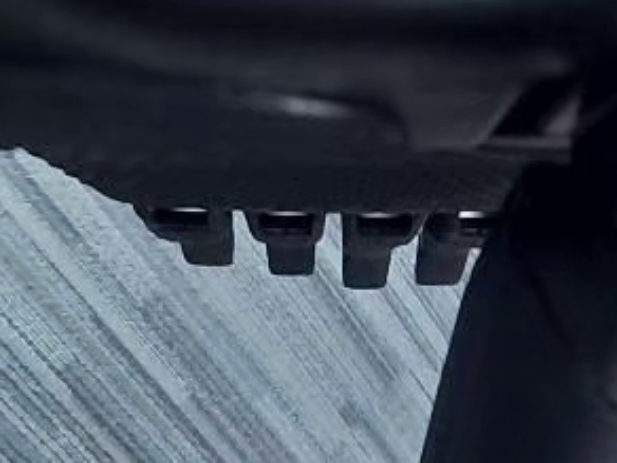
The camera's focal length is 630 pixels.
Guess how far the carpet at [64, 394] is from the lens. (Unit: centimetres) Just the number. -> 56.6
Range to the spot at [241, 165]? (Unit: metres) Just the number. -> 0.066
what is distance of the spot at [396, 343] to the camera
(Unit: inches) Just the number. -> 29.9
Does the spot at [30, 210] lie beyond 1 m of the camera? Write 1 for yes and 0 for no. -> 0
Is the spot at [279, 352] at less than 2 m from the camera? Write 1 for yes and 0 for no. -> 1
